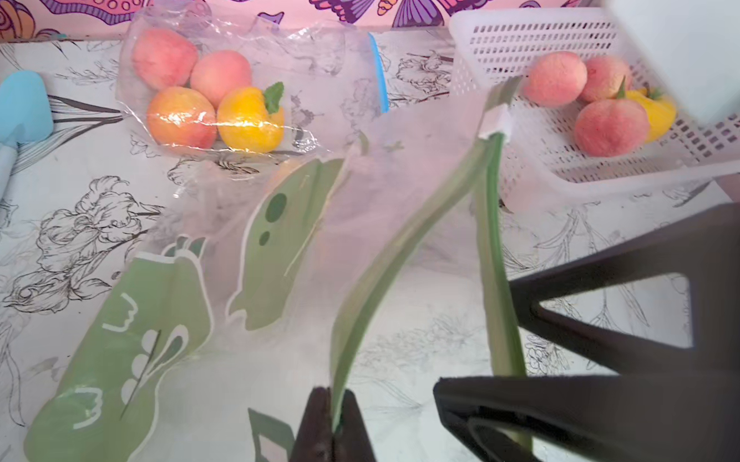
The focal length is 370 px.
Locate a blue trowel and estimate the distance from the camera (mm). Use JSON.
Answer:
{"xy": [9, 121], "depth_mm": 351}

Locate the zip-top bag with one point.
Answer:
(141,345)

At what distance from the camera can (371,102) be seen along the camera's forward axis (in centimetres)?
50.8

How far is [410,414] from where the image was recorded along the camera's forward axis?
0.343m

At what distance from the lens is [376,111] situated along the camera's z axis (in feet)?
1.645

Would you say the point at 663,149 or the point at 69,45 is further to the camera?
the point at 663,149

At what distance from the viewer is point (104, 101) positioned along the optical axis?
1.334 ft

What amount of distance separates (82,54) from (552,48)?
64.9 cm

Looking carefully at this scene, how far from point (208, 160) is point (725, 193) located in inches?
29.42

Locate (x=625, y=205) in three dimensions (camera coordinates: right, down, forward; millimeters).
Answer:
(333, -34, 526)

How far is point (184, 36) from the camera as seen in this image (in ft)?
1.283

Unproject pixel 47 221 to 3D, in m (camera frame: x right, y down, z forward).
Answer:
(-0.313, -0.008, 0.334)

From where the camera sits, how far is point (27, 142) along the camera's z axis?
0.357 m

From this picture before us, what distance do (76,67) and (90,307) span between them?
0.987 feet

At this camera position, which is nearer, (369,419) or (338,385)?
(338,385)

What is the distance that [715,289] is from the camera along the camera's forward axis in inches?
4.76

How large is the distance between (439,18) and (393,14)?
0.301 ft

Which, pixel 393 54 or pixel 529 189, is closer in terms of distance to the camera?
pixel 529 189

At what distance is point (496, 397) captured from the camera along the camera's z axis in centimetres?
10.8
